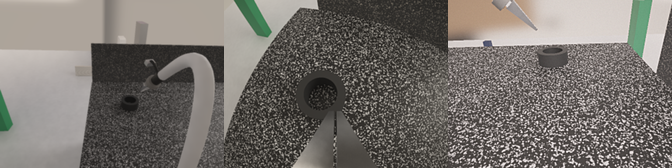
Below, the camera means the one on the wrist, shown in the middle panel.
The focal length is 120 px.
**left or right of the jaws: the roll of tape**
left

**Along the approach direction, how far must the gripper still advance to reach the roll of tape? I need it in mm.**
139 mm

